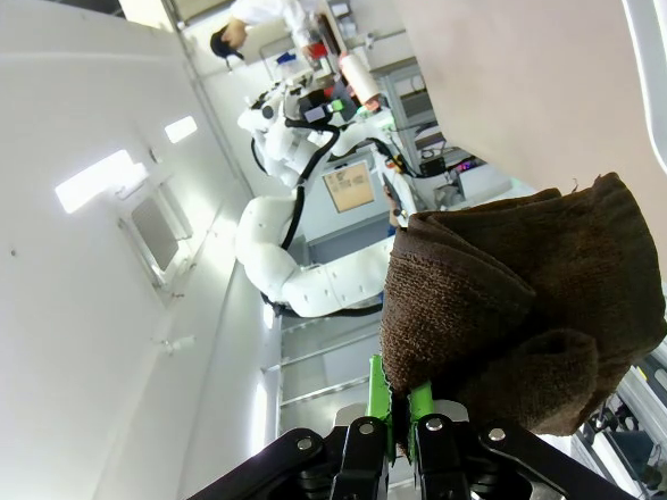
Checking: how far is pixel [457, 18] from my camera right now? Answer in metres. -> 0.598 m
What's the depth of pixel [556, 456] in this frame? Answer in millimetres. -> 78 mm
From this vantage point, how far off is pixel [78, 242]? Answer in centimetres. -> 204.6 cm
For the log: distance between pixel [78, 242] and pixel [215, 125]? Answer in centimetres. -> 385.7 cm
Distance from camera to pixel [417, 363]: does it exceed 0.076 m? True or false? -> true
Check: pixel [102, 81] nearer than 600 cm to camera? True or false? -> true
